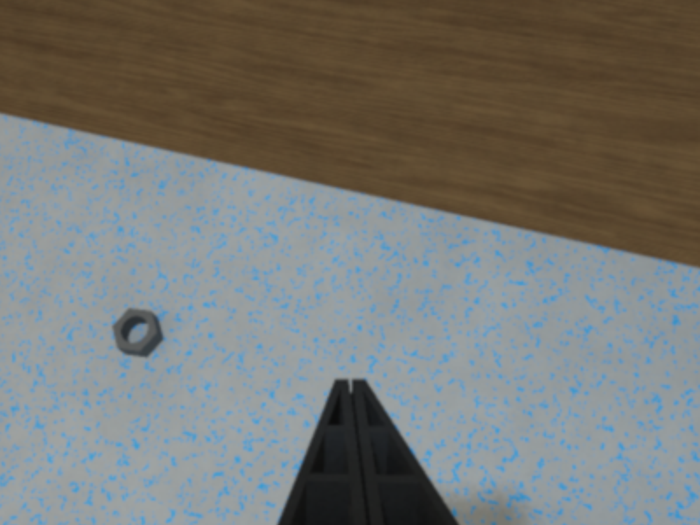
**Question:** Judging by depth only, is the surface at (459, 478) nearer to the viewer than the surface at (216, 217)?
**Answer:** yes

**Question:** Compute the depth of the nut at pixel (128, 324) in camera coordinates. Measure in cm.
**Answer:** about 44.8 cm

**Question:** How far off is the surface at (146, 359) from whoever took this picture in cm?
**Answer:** about 44.6 cm

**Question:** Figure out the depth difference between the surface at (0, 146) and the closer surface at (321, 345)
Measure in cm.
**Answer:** about 8.3 cm

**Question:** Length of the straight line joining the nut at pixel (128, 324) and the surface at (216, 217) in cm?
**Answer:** about 9.0 cm

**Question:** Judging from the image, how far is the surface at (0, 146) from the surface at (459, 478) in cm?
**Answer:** about 39.4 cm

